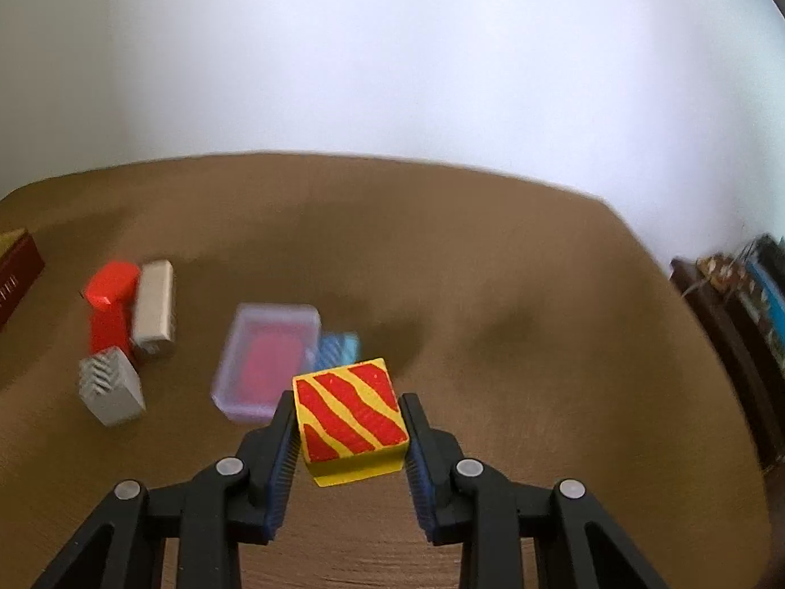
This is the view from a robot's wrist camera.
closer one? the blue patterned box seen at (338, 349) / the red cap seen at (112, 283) The blue patterned box.
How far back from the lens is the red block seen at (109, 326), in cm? About 20.1 cm.
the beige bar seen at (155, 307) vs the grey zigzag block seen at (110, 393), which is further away The beige bar.
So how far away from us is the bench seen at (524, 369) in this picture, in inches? About 8.2 in.
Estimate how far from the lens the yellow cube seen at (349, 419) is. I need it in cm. About 9.7 cm.
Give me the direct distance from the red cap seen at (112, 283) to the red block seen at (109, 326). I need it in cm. About 5.1 cm.
